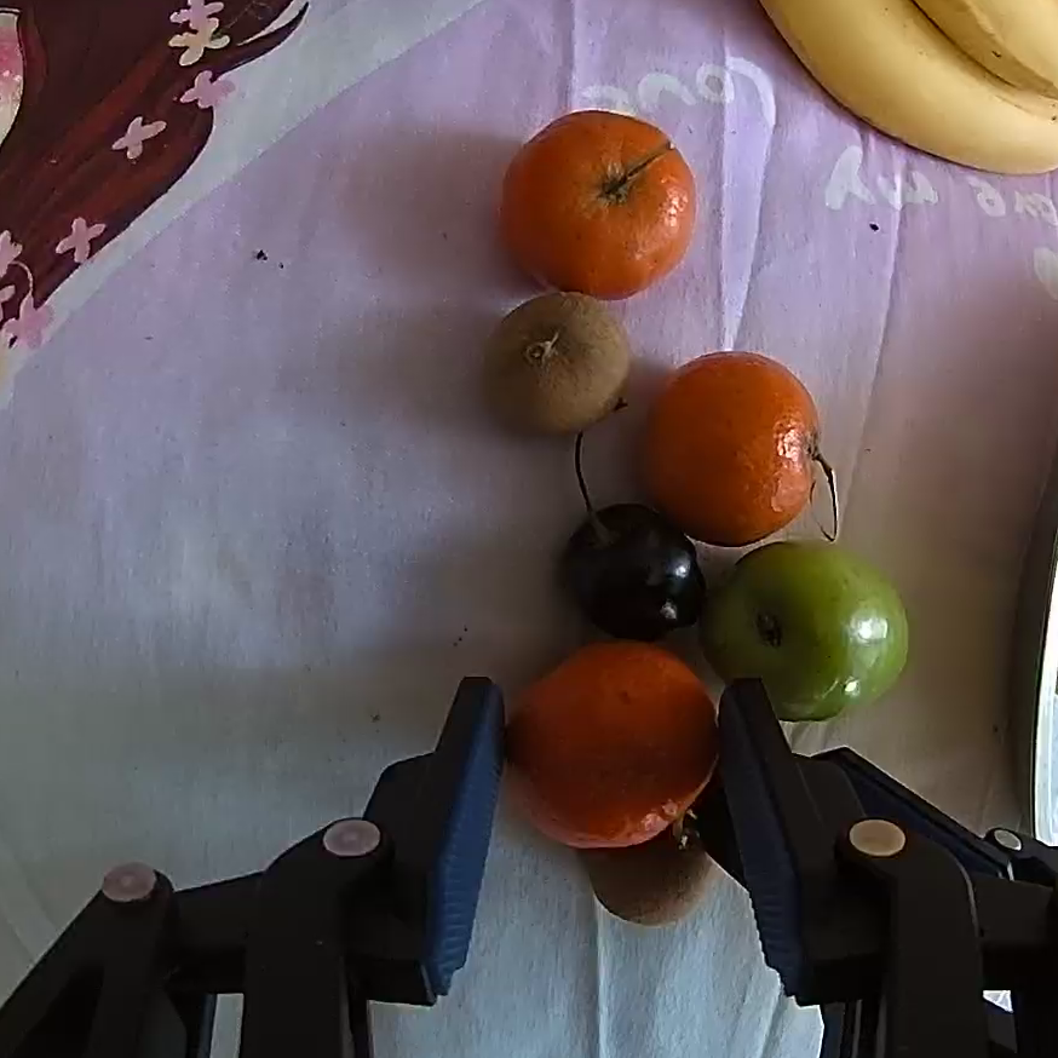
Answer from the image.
Let me know the depth of the green fruit @ (805, 620). Give it in cm.
Answer: 12.8
What would you say the width of the kiwi @ (557, 352) is, in cm?
Answer: 2.6
Say how far the printed pink cloth @ (79, 489) is from the kiwi @ (557, 352). Give it in cm.
Answer: 9.2
